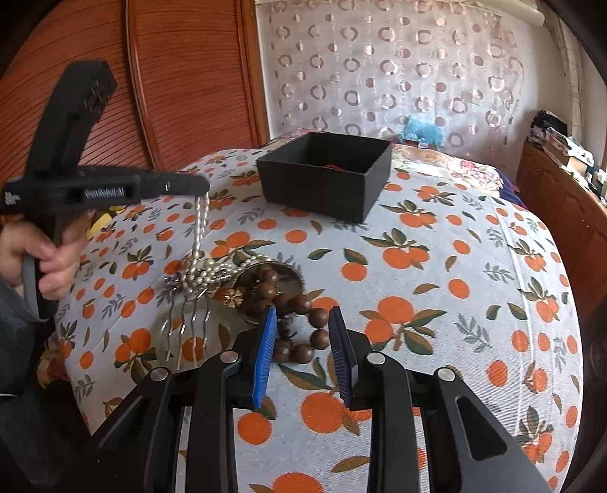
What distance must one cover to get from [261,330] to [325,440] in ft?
0.255

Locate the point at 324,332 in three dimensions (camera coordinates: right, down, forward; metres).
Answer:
(0.014, 0.047, 0.139)

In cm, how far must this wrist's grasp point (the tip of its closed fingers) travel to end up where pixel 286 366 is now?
3.6

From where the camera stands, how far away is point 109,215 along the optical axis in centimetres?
49.4

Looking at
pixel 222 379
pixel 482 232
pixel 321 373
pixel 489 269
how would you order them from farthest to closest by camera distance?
pixel 482 232, pixel 489 269, pixel 321 373, pixel 222 379

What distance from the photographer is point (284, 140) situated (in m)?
1.305

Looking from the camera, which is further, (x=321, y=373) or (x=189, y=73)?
(x=189, y=73)

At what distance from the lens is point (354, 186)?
20.5 cm

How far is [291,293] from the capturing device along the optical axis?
0.551 feet

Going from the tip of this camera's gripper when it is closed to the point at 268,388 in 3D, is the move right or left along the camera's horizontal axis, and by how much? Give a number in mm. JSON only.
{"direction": "left", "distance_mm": 22}

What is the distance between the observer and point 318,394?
12.2 centimetres

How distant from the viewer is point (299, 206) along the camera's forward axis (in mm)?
258

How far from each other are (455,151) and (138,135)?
2.182 metres

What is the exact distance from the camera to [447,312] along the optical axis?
0.149 meters

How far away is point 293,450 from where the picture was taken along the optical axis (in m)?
0.097

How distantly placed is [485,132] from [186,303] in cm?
221.4

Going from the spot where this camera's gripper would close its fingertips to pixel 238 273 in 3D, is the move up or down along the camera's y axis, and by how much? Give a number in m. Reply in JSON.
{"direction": "up", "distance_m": 0.022}

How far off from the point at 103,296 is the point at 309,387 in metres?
0.240

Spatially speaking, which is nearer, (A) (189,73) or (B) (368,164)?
(B) (368,164)

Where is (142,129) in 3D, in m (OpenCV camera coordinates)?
(-0.634, -0.505, 0.667)

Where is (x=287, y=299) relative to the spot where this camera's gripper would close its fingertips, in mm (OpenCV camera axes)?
(-11, -8, 22)

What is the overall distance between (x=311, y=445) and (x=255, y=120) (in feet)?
5.027

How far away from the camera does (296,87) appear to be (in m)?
1.782

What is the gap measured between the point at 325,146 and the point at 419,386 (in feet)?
1.054

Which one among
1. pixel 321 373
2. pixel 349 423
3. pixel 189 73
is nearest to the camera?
pixel 349 423

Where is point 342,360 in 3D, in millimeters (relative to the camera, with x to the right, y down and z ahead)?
(15, 39, 80)

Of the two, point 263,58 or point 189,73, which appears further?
point 263,58
